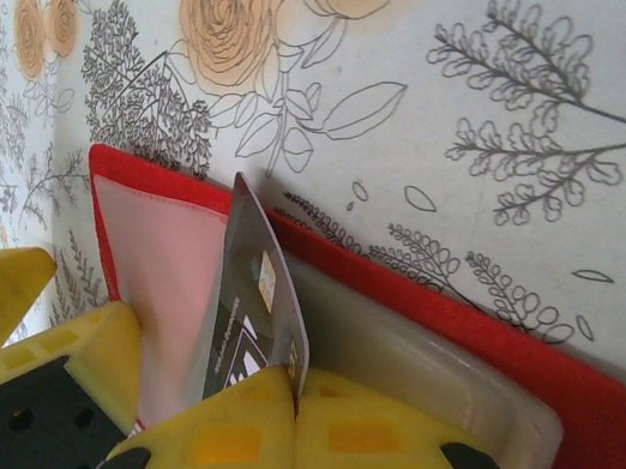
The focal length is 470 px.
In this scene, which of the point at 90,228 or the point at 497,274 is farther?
the point at 90,228

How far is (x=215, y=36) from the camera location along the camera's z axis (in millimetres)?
116

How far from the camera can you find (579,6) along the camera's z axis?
0.064m

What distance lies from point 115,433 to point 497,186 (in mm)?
133

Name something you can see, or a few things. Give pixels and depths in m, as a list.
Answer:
- thin rectangular credit card [256,300]: 0.112 m
- flat bright-red rectangular card holder [573,388]: 0.072 m
- opened red card holder [585,408]: 0.071 m

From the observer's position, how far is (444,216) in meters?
0.083

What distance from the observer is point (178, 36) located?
127mm

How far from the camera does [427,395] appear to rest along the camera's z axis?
0.086 metres

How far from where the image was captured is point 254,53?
107 mm

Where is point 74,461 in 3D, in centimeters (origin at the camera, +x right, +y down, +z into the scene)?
(-6.9, 6.6, 13.5)

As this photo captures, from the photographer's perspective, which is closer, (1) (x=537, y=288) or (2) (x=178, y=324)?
(1) (x=537, y=288)

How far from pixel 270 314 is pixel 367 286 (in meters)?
0.025

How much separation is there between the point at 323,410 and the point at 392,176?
4.3 centimetres

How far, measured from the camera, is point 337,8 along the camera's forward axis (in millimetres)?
90

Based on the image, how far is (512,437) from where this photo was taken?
75 mm

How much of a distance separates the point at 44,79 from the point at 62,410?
0.145 m

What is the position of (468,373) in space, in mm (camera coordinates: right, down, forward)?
(26, 23, 80)

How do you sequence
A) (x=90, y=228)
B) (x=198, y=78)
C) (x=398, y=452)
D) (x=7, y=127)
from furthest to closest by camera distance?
1. (x=7, y=127)
2. (x=90, y=228)
3. (x=198, y=78)
4. (x=398, y=452)
